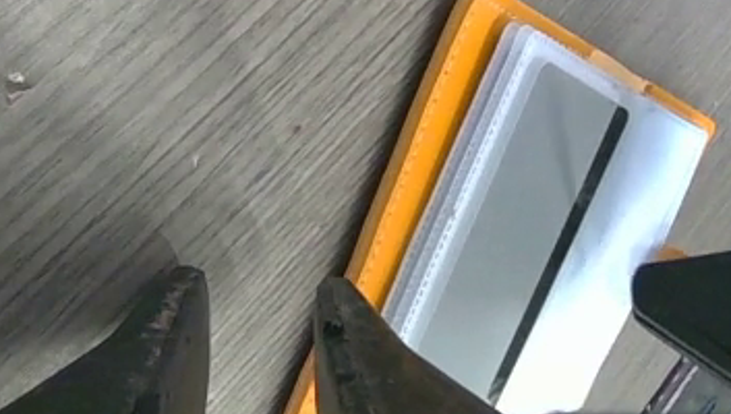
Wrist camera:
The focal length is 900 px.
The distance separating the surface at (587, 195) and the surface at (560, 85) is roughly 4 cm.
The image puts the surface at (560, 85) at a depth of 19 cm.
For the surface at (626, 3) versus the surface at (487, 27), closer to the camera is the surface at (487, 27).
In camera coordinates, the surface at (651, 85) has a depth of 25 cm.
Along the camera's viewing axis, the surface at (587, 195) is 23 cm out.
The z-distance from the camera to the surface at (642, 222) is 27 cm.
The vector from the surface at (487, 27) to the surface at (651, 85) has a length of 9 cm.
